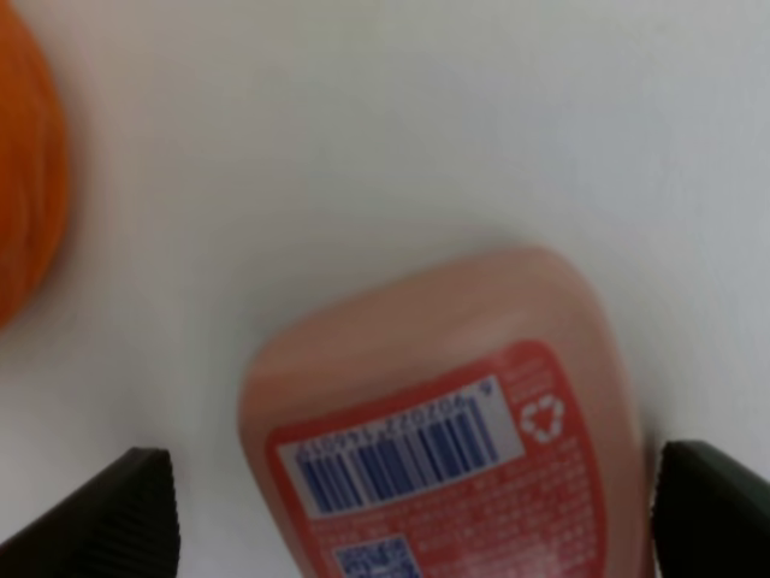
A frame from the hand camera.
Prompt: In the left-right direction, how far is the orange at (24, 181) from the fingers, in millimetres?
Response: 57 mm to the left, roughly.

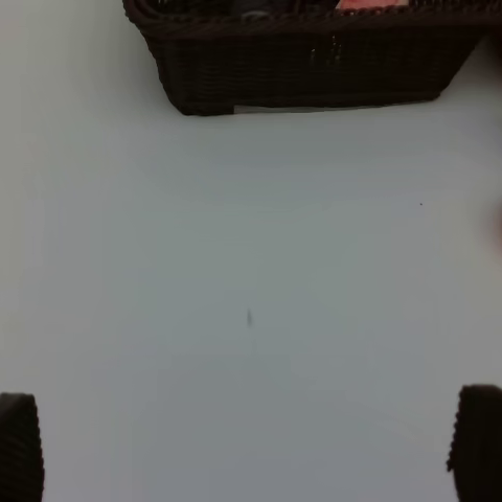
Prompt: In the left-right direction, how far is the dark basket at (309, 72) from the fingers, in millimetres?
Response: 62 mm to the right, roughly.

